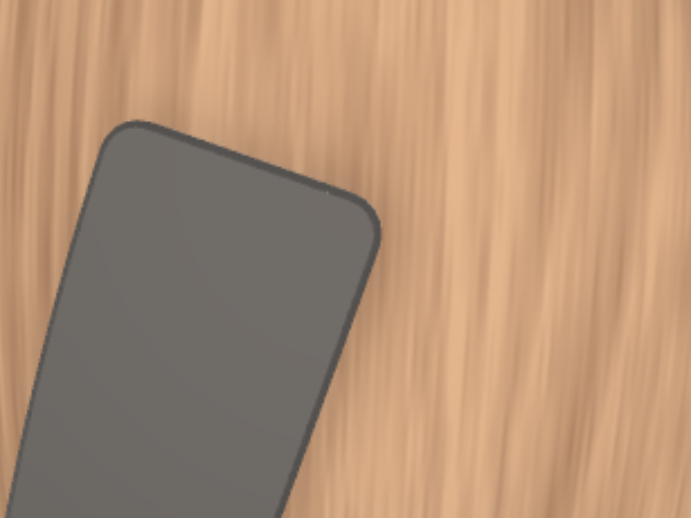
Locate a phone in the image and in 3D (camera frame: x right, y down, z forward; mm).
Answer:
(181,381), at (-41, 31, 182)

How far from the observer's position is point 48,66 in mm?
182

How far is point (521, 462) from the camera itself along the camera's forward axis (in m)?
0.19

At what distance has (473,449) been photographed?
19.0cm

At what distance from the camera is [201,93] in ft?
0.60

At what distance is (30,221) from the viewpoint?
187mm

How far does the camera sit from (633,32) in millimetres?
177

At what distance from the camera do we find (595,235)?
18.3 cm
